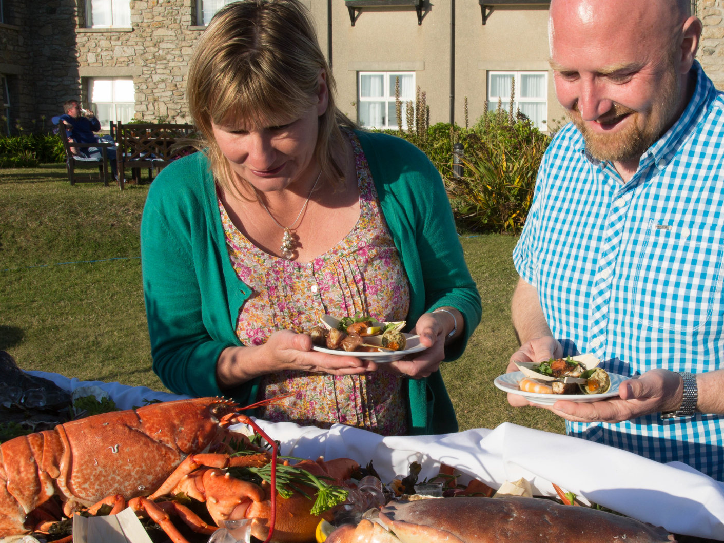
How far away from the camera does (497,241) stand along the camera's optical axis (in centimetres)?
1178

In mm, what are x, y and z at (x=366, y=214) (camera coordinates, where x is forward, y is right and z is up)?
(2731, 21, 190)

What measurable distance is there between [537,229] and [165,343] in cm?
128

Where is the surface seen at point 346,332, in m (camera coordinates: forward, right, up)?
(2.42, -0.04, -0.19)

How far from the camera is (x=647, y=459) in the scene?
1.72m

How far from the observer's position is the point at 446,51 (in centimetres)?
2320

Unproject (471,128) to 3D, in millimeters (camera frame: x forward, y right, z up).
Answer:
(21389, 2958, 3835)

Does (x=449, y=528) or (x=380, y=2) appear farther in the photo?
(x=380, y=2)

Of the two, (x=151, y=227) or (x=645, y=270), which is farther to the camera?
(x=151, y=227)

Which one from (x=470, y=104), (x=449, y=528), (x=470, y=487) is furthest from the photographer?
(x=470, y=104)

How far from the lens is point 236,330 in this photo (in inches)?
105

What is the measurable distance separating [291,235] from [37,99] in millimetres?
28617

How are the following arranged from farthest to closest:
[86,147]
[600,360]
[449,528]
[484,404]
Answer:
[86,147] > [484,404] > [600,360] > [449,528]

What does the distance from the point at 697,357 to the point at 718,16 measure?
55.6 ft

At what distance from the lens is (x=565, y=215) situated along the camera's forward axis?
240 cm

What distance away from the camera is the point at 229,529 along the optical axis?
1.66 meters

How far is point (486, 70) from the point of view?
22.9 m

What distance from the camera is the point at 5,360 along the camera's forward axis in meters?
3.10

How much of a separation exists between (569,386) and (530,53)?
21933 mm

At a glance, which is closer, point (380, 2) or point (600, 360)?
point (600, 360)

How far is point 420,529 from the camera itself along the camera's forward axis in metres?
1.36

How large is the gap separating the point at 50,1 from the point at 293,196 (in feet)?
94.2

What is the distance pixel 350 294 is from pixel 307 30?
834mm
